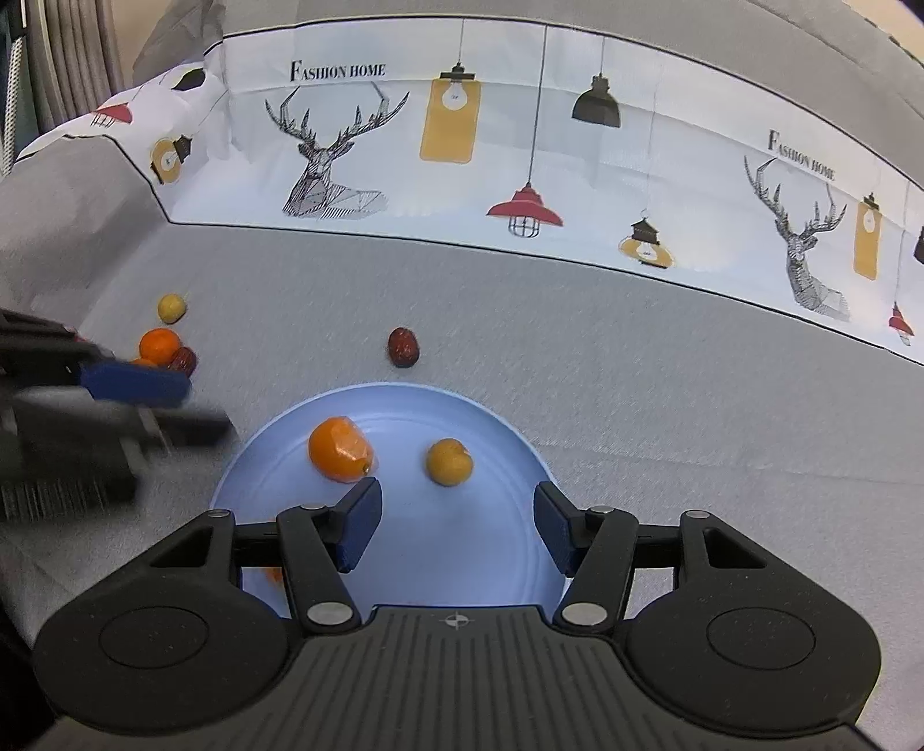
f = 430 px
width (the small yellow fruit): 1 inch
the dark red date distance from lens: 12 inches
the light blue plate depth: 10 inches
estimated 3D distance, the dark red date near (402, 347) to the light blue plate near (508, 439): 4 inches
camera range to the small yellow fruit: 10 inches
